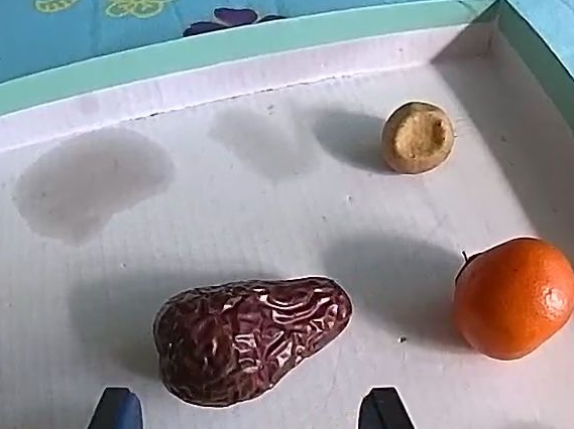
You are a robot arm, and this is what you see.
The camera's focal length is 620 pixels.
Making a two-panel strip of the small orange at pixel <513, 298> and the small brown fruit at pixel <418, 137> arranged as they are in the photo, which panel goes on the left, the small orange at pixel <513, 298> or the small brown fruit at pixel <418, 137>?

The small brown fruit

If the photo were rotated 90 degrees clockwise, which would be further right: the small brown fruit at pixel <418, 137> or the reddish date?

The small brown fruit

Sweeping your gaze up the frame from its lower edge, which would you notice first, the small brown fruit at pixel <418, 137> or the reddish date?

The reddish date

If a visual-servo error is the reddish date's pixel position minus the small orange at pixel <513, 298>'s, does the x part of that error point left or right?

Left

